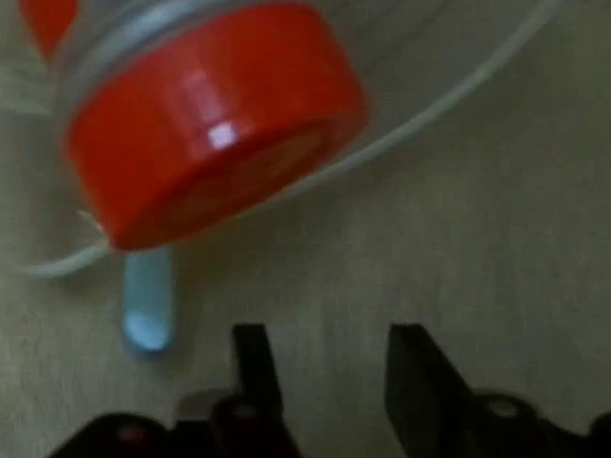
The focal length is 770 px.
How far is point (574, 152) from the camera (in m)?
0.23
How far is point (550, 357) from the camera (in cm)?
21.5
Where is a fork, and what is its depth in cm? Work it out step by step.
Position in the image: (149, 303)
Edge pixels: (123, 299), (174, 300)
Size in the image = √((174 − 123)² + (300 − 299)²) = 51 px
True size ≈ 1.5 cm
Depth = focal length × true size ÷ size in the image = 770 × 1.5 ÷ 51 = 22.6 cm
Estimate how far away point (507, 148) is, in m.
0.23
